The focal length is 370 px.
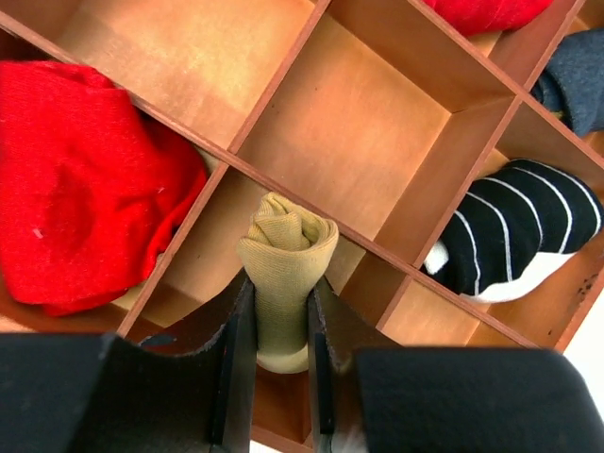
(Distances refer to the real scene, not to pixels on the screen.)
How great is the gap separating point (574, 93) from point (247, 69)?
0.466 feet

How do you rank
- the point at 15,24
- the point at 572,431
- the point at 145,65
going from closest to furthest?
the point at 572,431, the point at 15,24, the point at 145,65

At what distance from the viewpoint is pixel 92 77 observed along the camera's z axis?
0.341ft

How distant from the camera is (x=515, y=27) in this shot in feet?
0.57

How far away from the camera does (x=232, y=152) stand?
12.7cm

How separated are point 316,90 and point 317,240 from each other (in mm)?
81

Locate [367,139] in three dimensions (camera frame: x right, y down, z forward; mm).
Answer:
(33, -44, 182)

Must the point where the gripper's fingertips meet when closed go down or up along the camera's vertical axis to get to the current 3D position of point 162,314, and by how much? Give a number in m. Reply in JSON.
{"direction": "down", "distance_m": 0.022}

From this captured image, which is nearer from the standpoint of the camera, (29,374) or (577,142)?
(29,374)

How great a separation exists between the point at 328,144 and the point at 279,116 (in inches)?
1.06

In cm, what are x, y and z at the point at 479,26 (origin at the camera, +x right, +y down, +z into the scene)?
(8.1, -9.1, 16.4)

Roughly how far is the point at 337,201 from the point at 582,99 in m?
0.11

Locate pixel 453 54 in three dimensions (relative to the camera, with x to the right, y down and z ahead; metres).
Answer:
(0.062, -0.071, 0.148)

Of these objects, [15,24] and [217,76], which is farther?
[217,76]

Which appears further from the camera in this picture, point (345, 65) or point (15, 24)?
point (345, 65)

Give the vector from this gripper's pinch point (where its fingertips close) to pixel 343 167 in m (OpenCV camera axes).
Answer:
(0.027, -0.048, 0.032)

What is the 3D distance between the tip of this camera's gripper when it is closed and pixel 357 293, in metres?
0.04

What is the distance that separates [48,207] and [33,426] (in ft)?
0.35

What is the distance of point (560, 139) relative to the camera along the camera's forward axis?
0.525 ft

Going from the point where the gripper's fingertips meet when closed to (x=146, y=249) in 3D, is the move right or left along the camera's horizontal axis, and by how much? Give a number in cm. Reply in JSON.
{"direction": "left", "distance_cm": 5.2}

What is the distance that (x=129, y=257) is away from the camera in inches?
5.25

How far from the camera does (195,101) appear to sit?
0.534 feet

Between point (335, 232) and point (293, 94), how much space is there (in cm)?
8.0

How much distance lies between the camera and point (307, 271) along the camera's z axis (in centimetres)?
11.8

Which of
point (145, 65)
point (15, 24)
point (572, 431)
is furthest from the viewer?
point (145, 65)

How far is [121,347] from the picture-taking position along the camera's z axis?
3.4 centimetres

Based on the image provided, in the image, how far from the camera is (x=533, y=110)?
151 millimetres
